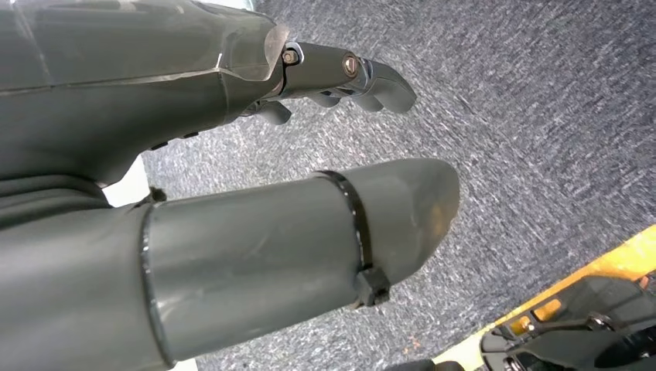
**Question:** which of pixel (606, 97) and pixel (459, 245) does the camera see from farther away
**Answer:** Pixel (459, 245)

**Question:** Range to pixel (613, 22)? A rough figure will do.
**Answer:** About 481 mm

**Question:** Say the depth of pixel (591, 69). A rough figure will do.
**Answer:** About 493 mm

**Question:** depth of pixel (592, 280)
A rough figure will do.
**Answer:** About 466 mm

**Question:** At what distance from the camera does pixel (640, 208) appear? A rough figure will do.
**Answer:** About 447 mm

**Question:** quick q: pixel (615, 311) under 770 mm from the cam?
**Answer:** Yes

